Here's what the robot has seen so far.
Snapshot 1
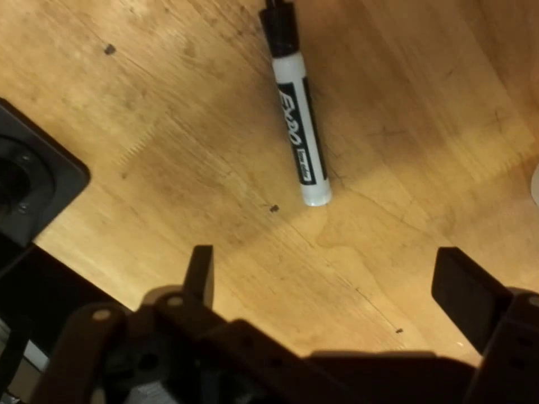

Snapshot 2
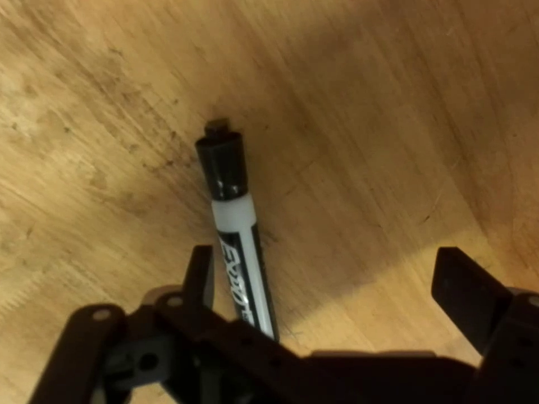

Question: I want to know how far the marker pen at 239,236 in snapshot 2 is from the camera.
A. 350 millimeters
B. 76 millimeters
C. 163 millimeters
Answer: C

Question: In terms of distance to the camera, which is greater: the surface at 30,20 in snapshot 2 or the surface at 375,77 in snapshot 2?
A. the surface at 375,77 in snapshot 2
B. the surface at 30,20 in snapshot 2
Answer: A

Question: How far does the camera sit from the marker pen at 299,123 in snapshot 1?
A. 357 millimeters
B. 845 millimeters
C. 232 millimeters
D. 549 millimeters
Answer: C

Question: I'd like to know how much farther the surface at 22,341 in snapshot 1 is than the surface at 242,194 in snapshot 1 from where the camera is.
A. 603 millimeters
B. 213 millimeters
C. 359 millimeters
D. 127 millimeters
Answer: A

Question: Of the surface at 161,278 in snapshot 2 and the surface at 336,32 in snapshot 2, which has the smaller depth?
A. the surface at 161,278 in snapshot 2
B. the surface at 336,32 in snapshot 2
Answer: B

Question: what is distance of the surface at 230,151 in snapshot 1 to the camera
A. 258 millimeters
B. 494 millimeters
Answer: A

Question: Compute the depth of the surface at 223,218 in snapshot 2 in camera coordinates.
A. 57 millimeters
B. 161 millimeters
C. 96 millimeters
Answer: B

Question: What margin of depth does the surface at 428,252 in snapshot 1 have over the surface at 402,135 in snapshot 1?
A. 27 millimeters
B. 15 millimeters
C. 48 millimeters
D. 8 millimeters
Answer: C

